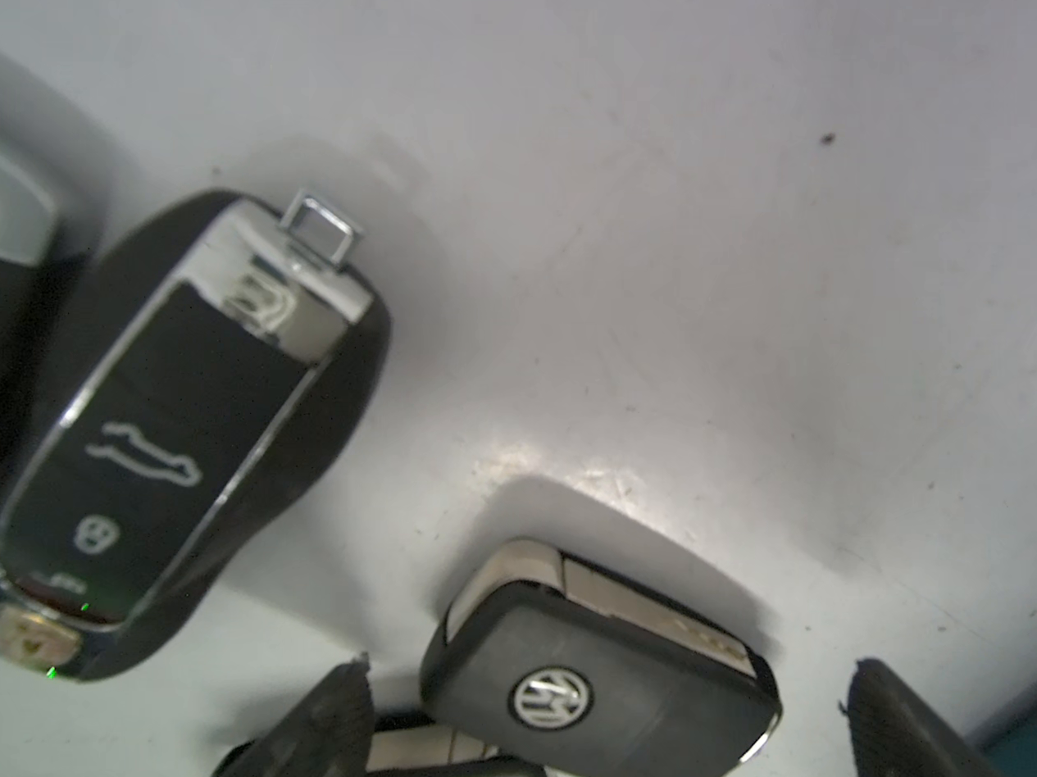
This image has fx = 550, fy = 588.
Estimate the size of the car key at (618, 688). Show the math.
True size ≈ 6.3 cm
Edge pixels: (447, 612), (757, 751)
Apparent size = sqrt((757 - 447)^2 + (751 - 612)^2) = 340 px
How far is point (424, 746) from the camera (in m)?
0.11
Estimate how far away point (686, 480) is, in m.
0.10
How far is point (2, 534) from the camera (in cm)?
6.5
